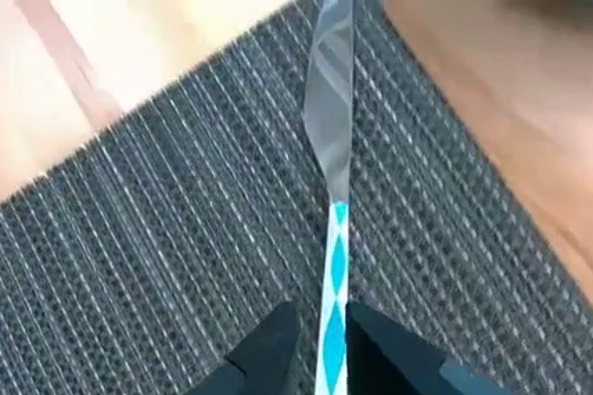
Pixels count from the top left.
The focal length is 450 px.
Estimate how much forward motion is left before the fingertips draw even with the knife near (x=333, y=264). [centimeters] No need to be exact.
6

